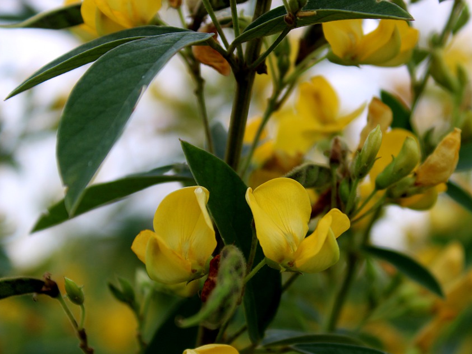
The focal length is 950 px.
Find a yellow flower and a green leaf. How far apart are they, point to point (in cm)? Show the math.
Yellow flower: at (293, 227), depth ≈ 19.7 cm
Green leaf: at (237, 233), depth ≈ 20.4 cm
Gap in the image plane ≈ 1.2 cm
Depth gap = 20.4 - 19.7 = 0.7 cm
Total distance = √(gap in the image plane² + depth gap²) = √(1.2² + 0.7²) = 1.4 cm
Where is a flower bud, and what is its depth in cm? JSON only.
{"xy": [440, 161], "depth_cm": 21.8}
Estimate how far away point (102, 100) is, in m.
0.18
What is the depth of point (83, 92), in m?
0.18
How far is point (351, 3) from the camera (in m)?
0.19
